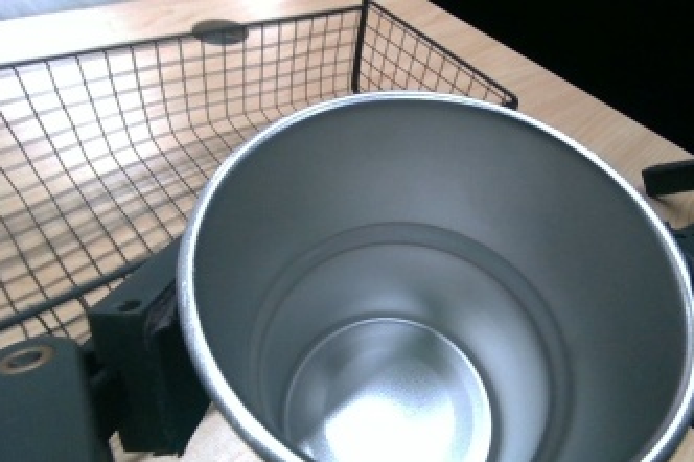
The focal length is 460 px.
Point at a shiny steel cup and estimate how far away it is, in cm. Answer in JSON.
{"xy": [442, 329], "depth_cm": 11.8}
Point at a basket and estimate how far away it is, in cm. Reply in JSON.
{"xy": [88, 195], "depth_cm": 26.9}
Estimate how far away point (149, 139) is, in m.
0.30
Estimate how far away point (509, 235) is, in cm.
9.9
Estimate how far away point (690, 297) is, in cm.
6.8
